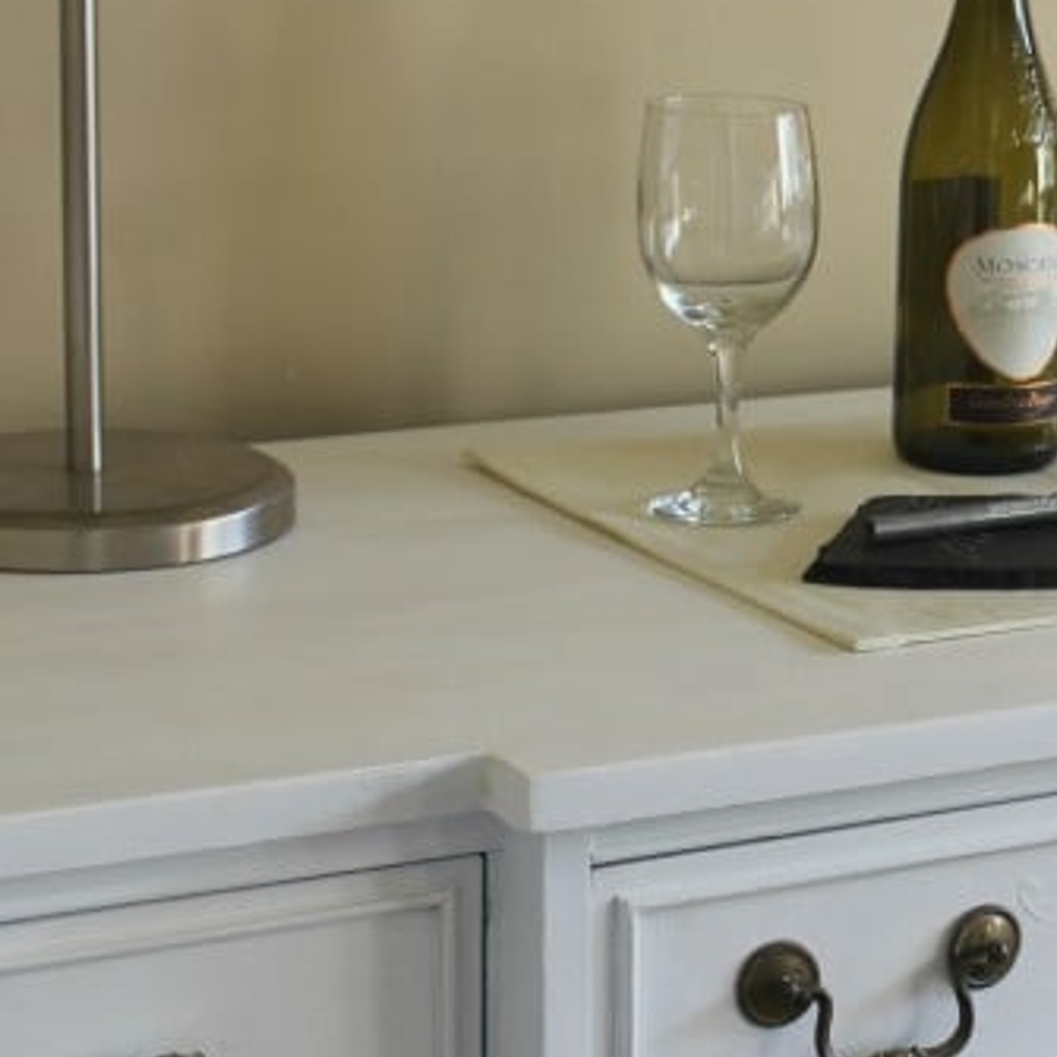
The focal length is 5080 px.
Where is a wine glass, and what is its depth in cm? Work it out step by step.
Position in the image: (724, 260)
Edge pixels: (724, 528), (727, 96)
Span in the image = √((727 - 724)² + (528 - 96)²) = 432 px
True span ≈ 18.2 cm
Depth = focal length × true span / span in the image = 5080 × 18.2 / 432 = 214.0 cm
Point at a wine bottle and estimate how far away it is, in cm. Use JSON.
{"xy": [982, 197], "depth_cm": 226.6}
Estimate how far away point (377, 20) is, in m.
2.341
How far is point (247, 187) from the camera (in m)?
2.329
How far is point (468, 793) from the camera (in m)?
1.869
